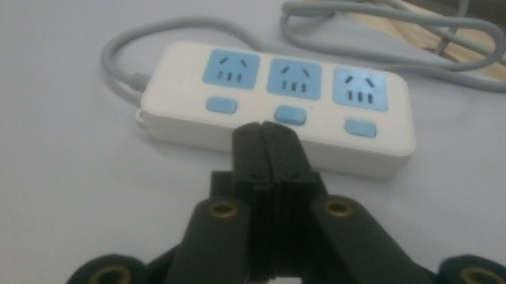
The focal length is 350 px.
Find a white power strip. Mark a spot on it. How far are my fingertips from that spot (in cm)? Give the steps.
Where the fingertips would meet: at (257, 148), depth ≈ 11.2 cm
White power strip: at (278, 106), depth ≈ 21.6 cm
Forward = object depth − fingertip depth = 21.6 − 11.2 = 10.4 cm
Right of the fingertips ≈ 2.1 cm
Down from the fingertips ≈ -2.0 cm
Distance = √(forward² + right² + down²) = √(10.4² + 2.1² + (-2.0)²) = 10.8 cm
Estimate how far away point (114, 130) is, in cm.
23.9
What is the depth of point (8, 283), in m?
0.18
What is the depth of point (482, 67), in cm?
26.6
